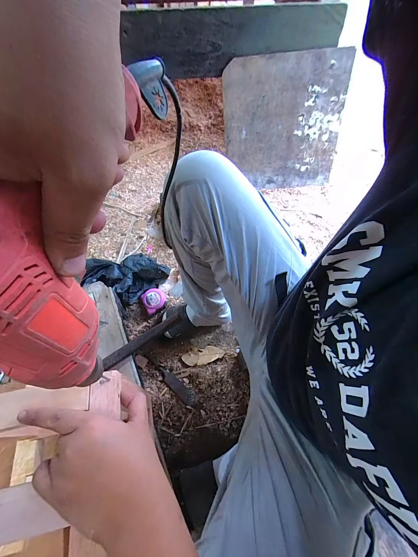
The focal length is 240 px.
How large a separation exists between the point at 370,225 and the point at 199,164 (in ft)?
0.86

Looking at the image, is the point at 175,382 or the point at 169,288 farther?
the point at 169,288

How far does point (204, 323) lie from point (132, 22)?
0.96 metres

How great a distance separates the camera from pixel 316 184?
115.2cm

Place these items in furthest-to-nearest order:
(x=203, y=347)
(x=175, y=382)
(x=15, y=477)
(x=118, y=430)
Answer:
(x=203, y=347) > (x=175, y=382) > (x=15, y=477) > (x=118, y=430)

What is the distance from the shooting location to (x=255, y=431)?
15.55 inches

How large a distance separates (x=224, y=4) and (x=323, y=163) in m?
0.68

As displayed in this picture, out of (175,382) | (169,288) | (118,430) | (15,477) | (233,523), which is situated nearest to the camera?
(118,430)

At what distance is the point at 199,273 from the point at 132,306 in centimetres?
40.1

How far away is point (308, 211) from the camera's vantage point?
1.08m

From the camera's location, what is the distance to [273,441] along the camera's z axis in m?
0.36

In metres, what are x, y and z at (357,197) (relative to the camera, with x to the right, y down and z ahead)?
(0.681, -0.370, 1.094)

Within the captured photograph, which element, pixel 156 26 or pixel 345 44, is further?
pixel 345 44

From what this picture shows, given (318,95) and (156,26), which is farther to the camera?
(318,95)

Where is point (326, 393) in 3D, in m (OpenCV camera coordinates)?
(0.112, 0.110, 0.228)

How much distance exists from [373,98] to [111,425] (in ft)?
5.09

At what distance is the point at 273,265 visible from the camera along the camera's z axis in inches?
16.72

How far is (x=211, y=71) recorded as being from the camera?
34.46 inches

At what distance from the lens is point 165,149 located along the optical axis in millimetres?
1238

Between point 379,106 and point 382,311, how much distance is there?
1.44m

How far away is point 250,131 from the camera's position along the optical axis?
38.94 inches

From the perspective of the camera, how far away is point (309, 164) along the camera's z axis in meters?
1.09

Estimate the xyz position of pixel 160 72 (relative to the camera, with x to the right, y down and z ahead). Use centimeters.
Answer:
(-3.6, -15.1, 17.4)
